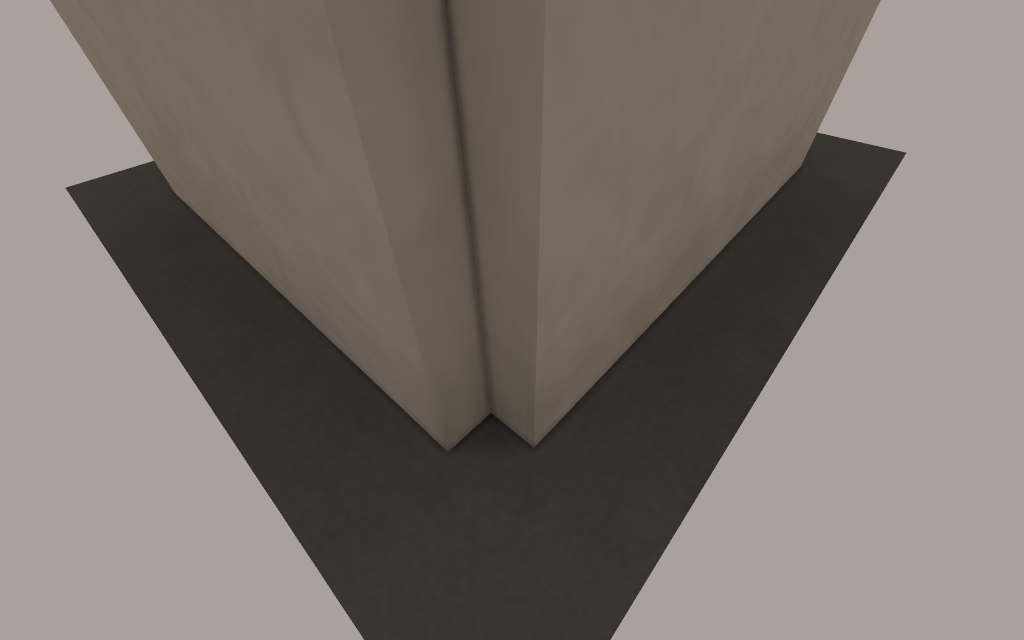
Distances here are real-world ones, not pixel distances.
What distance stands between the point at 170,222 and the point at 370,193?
3.685m

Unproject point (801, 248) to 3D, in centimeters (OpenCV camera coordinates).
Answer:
(218.9, -54.1, 315.1)

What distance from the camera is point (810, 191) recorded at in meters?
3.744

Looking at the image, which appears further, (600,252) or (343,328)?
(343,328)

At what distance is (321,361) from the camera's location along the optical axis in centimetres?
248.5

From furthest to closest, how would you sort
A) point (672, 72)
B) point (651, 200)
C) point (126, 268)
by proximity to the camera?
point (126, 268) → point (651, 200) → point (672, 72)

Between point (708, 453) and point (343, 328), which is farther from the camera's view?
point (343, 328)

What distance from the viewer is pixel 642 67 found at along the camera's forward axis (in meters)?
1.167

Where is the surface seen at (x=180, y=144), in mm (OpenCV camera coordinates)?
(-2005, -1061, 2521)

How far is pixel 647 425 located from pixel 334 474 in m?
1.558

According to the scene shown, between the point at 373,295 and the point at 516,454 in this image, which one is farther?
the point at 516,454

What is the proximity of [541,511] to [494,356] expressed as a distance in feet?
2.362

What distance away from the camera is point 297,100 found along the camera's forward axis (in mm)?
1096

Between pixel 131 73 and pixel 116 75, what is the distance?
1.997 feet

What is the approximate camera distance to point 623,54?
1.073 metres

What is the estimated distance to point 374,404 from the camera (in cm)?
226.2

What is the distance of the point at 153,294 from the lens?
9.713 feet

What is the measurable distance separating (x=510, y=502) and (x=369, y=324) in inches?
39.68

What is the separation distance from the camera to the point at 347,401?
2.280m

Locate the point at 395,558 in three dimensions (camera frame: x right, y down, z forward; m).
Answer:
(-0.482, 0.988, 1.726)

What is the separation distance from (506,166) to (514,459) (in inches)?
55.52

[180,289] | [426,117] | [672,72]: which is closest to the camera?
[426,117]

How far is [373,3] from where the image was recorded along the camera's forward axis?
85.9 centimetres
